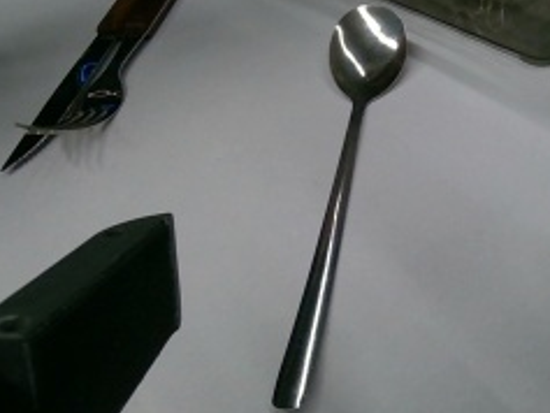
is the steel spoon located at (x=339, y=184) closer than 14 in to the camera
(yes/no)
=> yes
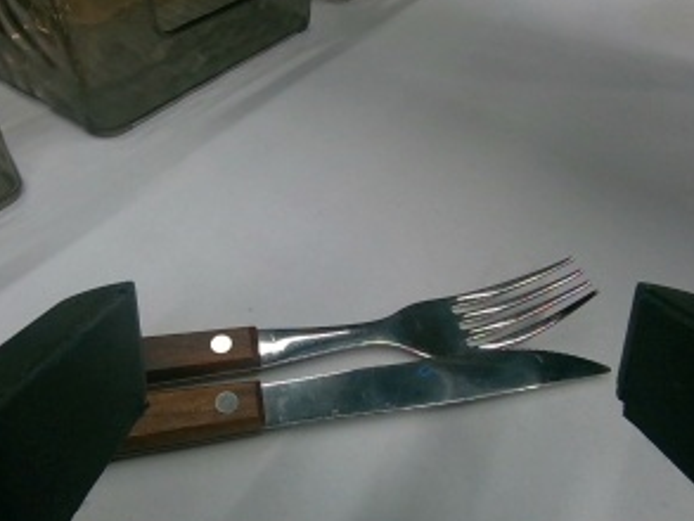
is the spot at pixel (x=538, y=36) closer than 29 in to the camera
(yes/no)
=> yes
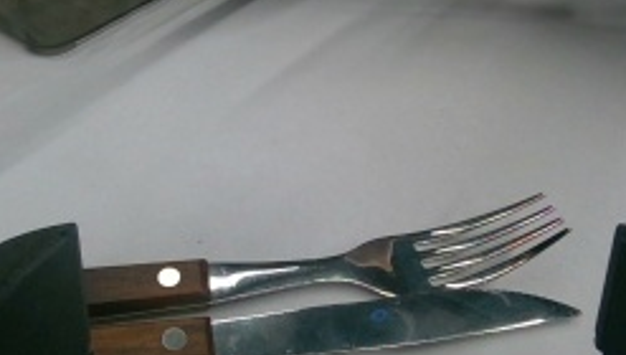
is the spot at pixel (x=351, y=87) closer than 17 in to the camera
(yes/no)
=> yes
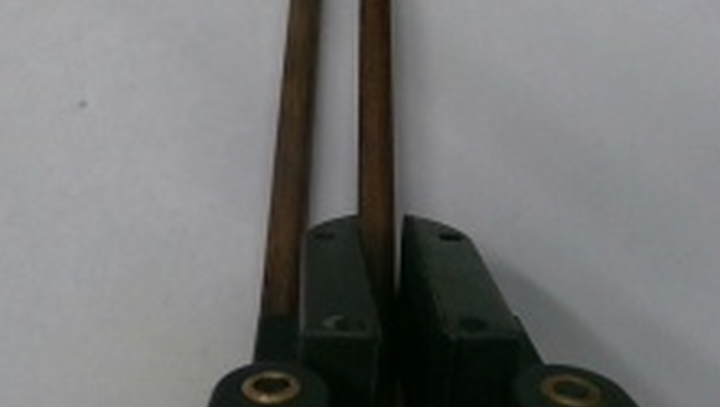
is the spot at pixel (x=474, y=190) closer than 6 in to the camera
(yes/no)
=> yes
